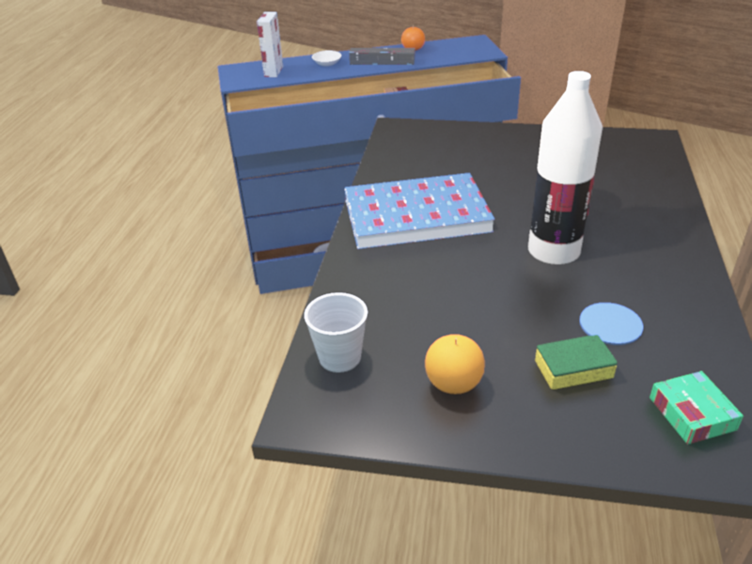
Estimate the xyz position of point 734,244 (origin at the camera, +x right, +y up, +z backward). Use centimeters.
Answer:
(135.1, 14.0, -267.2)

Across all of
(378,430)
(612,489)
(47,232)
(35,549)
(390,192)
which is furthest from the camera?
(47,232)

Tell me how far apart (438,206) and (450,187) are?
0.071 metres

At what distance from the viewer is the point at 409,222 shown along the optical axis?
1.260 meters

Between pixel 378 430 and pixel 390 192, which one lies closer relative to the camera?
pixel 378 430

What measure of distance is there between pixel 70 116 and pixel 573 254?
3.368 meters

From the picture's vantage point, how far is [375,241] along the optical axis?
1247 millimetres

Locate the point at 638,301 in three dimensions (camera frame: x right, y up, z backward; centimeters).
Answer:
(41.2, -3.0, -111.1)

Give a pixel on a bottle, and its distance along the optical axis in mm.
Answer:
(565, 174), 1089 mm

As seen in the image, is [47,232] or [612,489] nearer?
[612,489]

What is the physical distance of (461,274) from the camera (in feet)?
3.872

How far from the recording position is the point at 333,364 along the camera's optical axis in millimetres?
1001

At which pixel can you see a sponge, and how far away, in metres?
(575, 361), 0.971 metres

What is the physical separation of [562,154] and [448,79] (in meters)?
1.355

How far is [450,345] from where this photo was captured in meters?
0.942

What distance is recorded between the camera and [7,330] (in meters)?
2.436

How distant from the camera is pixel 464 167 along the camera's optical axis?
1461mm

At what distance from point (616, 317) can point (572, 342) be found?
0.398ft

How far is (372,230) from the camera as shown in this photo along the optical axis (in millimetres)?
1243
